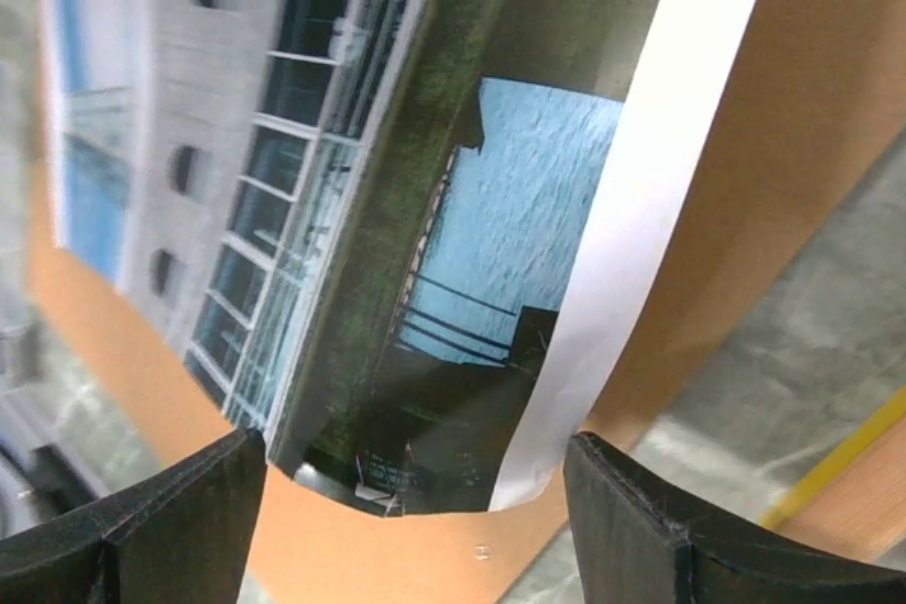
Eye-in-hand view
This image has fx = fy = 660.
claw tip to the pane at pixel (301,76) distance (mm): 96
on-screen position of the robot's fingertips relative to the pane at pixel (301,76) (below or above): below
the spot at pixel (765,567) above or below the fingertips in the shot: below
